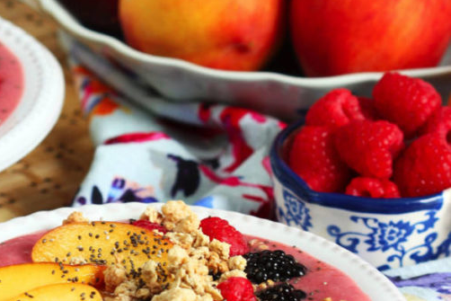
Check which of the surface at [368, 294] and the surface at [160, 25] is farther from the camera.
The surface at [160, 25]
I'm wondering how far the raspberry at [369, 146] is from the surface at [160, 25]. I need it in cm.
~16.1 centimetres
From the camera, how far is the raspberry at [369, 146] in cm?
~69.0 centimetres
